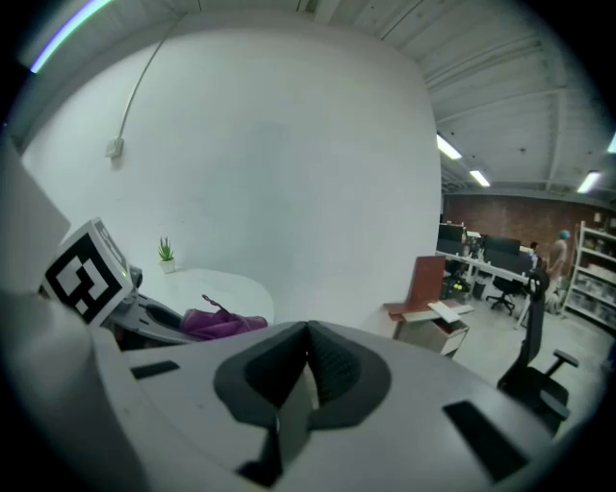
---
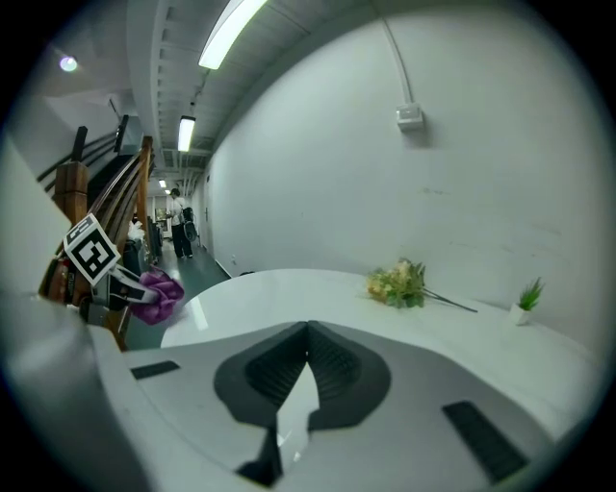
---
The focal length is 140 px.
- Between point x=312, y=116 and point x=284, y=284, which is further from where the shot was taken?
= point x=312, y=116
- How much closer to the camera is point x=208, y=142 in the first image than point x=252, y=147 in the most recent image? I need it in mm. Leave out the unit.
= 670
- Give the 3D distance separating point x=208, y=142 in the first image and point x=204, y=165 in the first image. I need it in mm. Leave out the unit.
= 102
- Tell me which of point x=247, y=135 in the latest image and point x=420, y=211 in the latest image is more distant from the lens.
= point x=247, y=135 in the latest image
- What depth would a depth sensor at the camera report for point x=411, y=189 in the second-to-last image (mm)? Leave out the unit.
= 723
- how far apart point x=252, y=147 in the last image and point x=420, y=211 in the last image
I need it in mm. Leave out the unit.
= 1360
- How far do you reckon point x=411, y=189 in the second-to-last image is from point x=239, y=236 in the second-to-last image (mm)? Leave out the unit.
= 946
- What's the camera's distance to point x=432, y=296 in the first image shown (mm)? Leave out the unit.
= 911
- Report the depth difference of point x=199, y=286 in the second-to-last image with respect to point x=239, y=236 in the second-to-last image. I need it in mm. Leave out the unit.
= -189
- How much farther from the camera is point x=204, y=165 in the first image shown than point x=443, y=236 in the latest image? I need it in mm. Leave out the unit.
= 93
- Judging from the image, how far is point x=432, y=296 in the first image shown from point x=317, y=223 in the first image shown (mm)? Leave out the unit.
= 1094
